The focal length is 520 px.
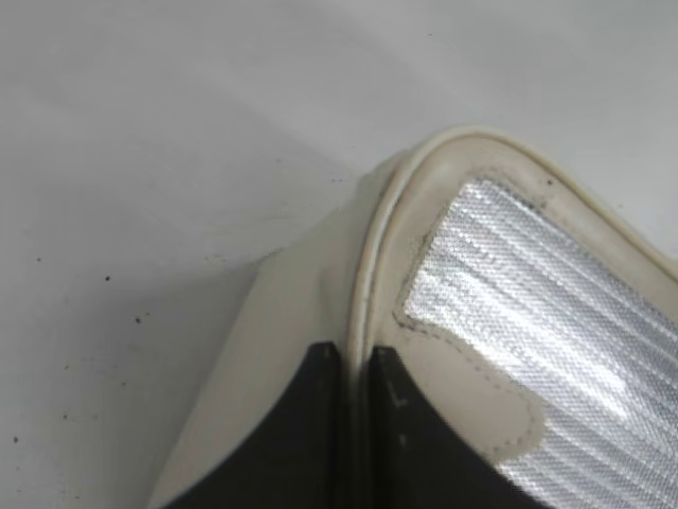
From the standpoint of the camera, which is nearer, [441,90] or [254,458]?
[254,458]

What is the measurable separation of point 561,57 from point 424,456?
0.283 metres

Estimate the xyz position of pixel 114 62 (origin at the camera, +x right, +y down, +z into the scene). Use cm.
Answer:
(-10.1, -7.9, 23.2)

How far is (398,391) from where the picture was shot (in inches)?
3.65

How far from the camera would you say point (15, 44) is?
22.0 centimetres

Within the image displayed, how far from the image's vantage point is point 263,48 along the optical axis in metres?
0.248

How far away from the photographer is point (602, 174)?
0.297 meters

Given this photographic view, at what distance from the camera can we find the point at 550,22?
0.971 feet

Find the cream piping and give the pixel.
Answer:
[364, 276]

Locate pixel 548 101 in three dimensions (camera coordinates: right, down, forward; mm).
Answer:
(114, -77, 291)

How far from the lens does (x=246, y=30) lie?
24.7cm

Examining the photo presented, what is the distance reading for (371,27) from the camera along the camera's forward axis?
0.869 ft

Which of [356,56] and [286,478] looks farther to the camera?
[356,56]

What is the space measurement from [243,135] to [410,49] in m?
0.099

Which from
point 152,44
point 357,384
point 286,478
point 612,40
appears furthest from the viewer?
point 612,40

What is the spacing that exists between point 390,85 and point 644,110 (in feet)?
0.525

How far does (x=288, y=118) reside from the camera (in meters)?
0.249
